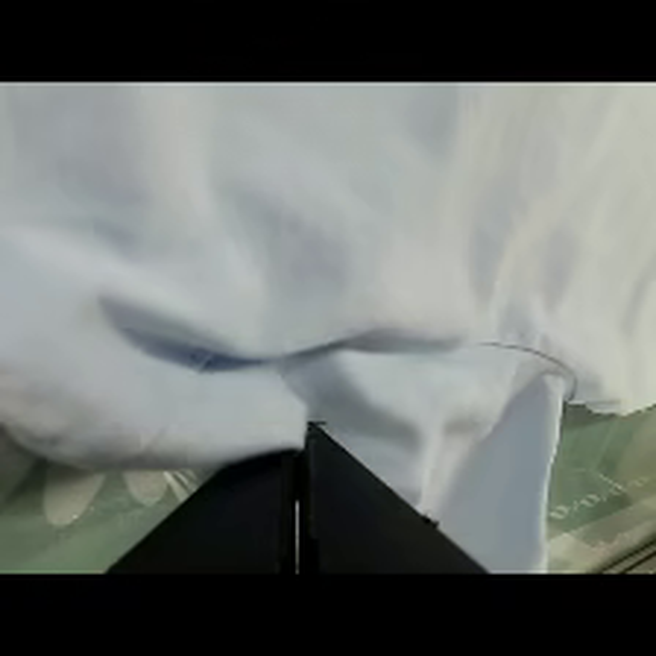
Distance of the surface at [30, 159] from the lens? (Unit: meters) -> 0.114 m.
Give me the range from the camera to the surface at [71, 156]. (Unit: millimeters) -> 118 mm.
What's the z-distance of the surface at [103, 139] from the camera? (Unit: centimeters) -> 11.9 cm.
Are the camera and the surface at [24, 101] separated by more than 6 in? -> No.
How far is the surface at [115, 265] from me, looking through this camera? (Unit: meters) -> 0.126 m.
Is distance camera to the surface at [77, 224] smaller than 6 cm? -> No.
